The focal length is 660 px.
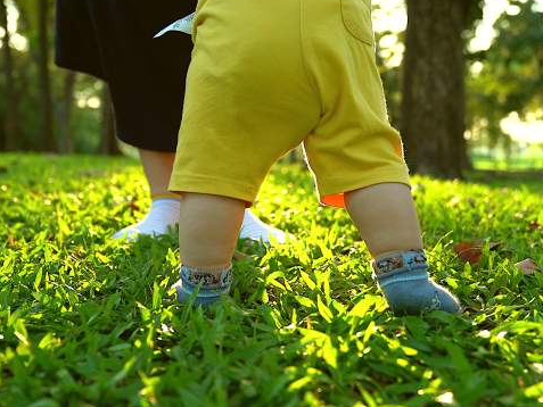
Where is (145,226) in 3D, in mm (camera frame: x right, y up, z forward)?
(-526, -97, 2769)

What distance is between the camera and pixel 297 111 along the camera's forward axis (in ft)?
5.34

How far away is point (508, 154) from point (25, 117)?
36346 mm

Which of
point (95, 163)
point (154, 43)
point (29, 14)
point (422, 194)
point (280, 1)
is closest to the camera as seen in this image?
point (280, 1)

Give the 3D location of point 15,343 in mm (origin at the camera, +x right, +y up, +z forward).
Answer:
(-590, -324, 1535)

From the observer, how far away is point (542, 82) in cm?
2719

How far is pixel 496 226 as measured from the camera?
304cm

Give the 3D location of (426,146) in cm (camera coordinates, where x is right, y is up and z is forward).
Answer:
(186, 69, 796)

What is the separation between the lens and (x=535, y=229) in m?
3.06

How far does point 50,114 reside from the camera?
55.8 feet

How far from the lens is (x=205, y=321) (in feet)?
5.32

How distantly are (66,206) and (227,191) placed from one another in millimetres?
2248

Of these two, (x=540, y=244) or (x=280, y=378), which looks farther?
(x=540, y=244)

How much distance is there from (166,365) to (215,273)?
1.28 feet

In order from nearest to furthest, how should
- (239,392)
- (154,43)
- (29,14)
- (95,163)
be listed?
(239,392), (154,43), (95,163), (29,14)

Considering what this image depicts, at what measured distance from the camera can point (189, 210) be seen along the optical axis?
1.66 metres

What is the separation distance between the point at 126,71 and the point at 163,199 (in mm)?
557

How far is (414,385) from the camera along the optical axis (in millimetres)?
1308

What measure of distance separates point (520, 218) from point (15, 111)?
19742mm

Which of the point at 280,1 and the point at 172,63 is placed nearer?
the point at 280,1

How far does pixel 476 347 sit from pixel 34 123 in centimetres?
3674

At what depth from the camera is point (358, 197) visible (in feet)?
5.36

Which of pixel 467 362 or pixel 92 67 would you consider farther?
pixel 92 67
